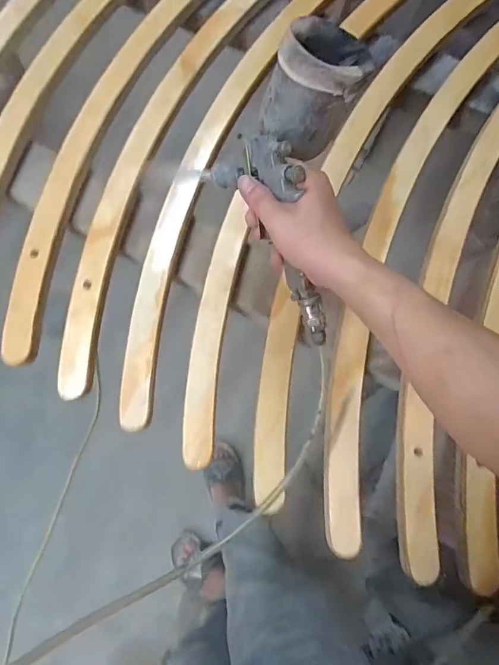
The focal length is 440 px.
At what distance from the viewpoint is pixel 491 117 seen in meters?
0.666

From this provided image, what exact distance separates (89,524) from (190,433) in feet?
2.828

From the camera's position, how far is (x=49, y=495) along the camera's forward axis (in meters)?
1.232

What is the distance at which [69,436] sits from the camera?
3.988 ft

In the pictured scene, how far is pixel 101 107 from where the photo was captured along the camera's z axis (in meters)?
0.633

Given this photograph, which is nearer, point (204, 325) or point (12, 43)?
point (204, 325)

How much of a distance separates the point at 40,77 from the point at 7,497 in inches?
42.70

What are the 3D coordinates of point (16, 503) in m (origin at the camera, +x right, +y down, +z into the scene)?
(-0.650, 0.478, 1.237)

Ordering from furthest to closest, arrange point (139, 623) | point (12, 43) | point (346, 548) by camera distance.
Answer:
point (139, 623), point (12, 43), point (346, 548)

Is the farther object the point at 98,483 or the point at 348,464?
the point at 98,483

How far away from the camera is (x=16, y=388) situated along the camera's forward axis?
1193 mm

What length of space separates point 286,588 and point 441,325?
48.4 centimetres

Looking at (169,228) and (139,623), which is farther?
(139,623)

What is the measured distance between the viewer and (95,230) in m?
0.601

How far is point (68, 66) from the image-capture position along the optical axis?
0.666 m

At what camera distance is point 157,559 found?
46.37 inches

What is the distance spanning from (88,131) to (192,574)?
1080 millimetres

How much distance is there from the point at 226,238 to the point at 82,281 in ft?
0.652

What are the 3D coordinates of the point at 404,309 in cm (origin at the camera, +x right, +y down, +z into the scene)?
(12.4, -1.8, 35.5)

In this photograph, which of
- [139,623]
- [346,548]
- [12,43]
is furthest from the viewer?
[139,623]

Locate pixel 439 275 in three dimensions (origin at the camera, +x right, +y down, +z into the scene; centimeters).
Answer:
(25.6, -7.7, 59.8)

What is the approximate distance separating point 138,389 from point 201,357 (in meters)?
0.087

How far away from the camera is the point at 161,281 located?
58.8cm
